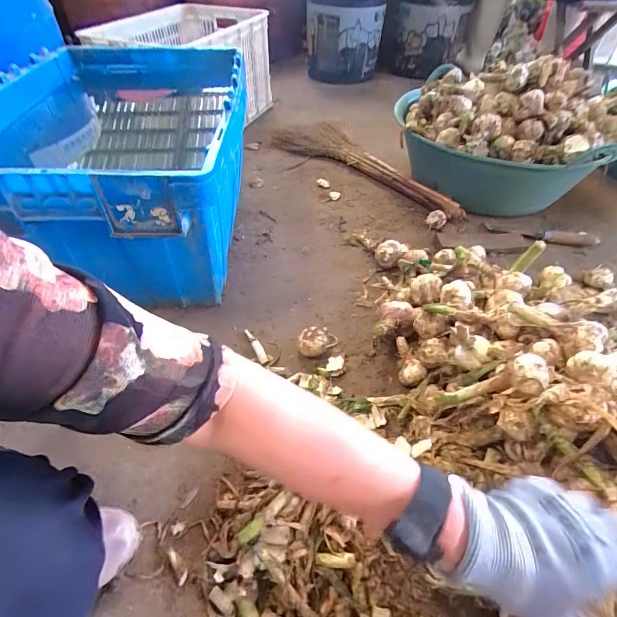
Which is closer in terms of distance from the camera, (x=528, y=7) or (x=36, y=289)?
(x=36, y=289)

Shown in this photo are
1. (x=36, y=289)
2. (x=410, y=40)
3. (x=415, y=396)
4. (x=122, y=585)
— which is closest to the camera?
(x=36, y=289)

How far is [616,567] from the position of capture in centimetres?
23.6

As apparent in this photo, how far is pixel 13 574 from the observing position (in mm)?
149

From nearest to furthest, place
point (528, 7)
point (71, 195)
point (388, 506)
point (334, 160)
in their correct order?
point (388, 506)
point (71, 195)
point (334, 160)
point (528, 7)

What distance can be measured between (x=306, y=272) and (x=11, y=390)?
655mm

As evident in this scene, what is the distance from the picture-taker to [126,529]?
0.43 meters

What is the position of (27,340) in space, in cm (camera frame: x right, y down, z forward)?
(-12.4, 1.4, 16.0)

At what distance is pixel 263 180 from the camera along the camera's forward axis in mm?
1032

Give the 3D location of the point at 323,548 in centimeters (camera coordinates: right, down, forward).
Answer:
(1.8, 28.9, 43.4)

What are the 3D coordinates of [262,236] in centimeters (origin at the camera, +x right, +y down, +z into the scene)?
(-11.1, -17.5, 87.8)

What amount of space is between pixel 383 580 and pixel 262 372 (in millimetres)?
350

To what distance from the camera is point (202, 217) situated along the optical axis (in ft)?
1.74

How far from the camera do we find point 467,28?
1698 mm

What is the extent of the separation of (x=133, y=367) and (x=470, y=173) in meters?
0.91

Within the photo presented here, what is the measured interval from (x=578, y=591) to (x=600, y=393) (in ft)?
0.69

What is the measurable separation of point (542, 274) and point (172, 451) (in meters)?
0.79

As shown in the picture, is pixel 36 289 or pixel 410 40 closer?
pixel 36 289

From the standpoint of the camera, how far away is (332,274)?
0.79m

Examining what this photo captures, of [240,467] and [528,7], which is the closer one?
[240,467]

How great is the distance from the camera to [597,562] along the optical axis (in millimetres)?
231

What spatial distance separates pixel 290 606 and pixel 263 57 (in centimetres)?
160.8

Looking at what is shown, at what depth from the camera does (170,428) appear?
0.23 meters
